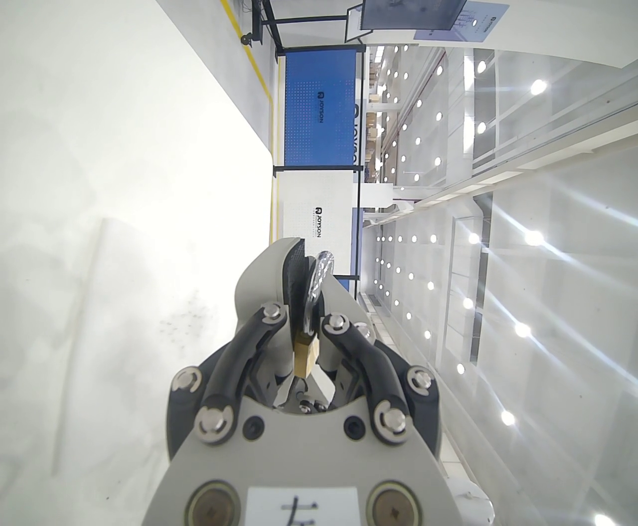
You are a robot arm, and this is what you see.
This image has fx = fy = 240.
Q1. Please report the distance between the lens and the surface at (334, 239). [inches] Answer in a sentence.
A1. The surface at (334, 239) lies at roughly 124.4 in from the camera.

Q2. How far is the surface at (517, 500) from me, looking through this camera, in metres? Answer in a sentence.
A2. Seen from the camera, the surface at (517, 500) lies at a depth of 3.739 m.

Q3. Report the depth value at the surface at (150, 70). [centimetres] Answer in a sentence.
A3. The range from the camera to the surface at (150, 70) is 21.4 cm.

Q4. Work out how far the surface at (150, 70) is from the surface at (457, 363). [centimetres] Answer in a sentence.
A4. The real-world distance between the surface at (150, 70) and the surface at (457, 363) is approximately 699.7 cm.

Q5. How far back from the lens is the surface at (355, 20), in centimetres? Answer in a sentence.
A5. Along the camera's viewing axis, the surface at (355, 20) is 209.2 cm out.

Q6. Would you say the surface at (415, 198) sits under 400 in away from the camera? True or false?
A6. true

